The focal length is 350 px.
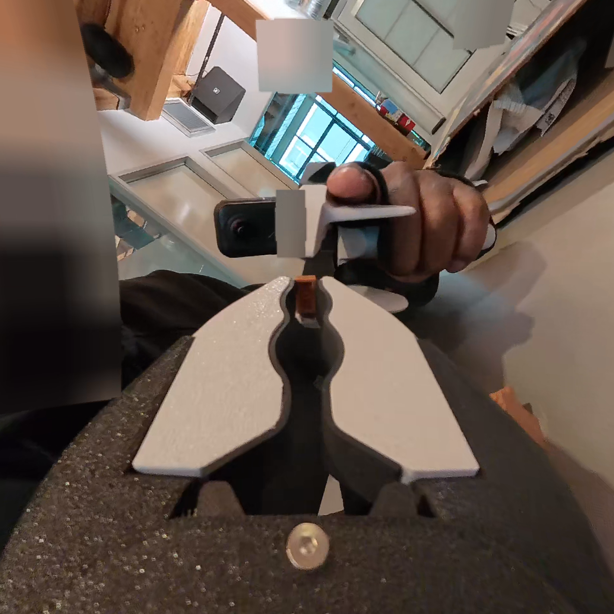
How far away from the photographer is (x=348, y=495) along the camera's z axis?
0.242 meters

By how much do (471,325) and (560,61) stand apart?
1.131 ft

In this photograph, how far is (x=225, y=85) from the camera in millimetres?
4079

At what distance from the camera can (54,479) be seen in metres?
0.061

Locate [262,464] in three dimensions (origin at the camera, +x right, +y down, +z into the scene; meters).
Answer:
(-0.009, 0.032, 0.071)

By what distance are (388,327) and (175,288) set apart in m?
0.343

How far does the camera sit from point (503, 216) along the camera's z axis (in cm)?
30.9

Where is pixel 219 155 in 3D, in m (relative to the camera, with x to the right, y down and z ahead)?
(-0.990, -1.702, 3.906)

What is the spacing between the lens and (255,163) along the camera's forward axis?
4.295 metres

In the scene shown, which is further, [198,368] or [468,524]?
[198,368]

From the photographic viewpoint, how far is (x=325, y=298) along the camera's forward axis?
115 mm

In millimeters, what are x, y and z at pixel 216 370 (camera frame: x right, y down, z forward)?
(-22, 15, 84)

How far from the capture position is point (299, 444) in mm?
312

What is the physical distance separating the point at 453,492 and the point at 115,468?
0.060 m

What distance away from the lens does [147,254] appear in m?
2.821

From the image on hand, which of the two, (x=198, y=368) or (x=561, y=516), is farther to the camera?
(x=198, y=368)

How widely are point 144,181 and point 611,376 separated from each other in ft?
11.068

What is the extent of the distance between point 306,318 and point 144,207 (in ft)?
9.558

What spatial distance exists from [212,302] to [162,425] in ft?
1.114

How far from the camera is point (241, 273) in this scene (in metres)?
2.889
